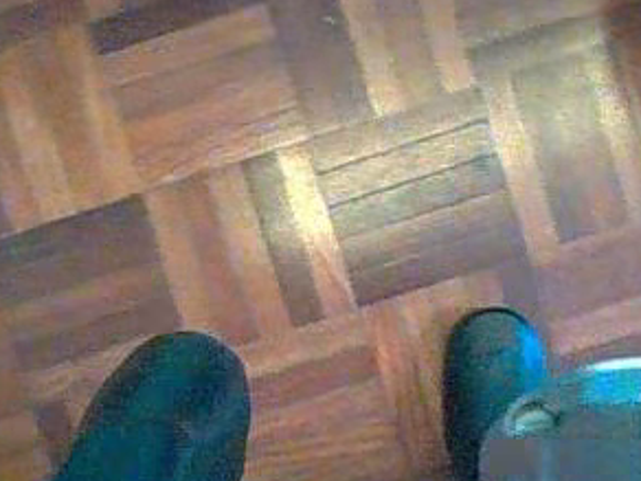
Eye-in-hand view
Input: Check: the spot at <244, 56> nearer than 100 centimeters to camera? (yes/no)
Output: Yes
Input: Check: the spot at <380, 231> nearer than 30 centimeters to camera? (yes/no)
Output: No
Input: Check: the spot at <71, 126> nearer than 160 centimeters to camera? (yes/no)
Output: Yes
Input: Check: the spot at <242, 106> nearer than 30 centimeters to camera? (yes/no)
Output: No
Input: Check: the spot at <486, 411> nearer than 100 centimeters to camera? (yes/no)
Output: Yes
Input: Check: the spot at <163, 119> nearer than 29 centimeters to camera? (yes/no)
Output: No
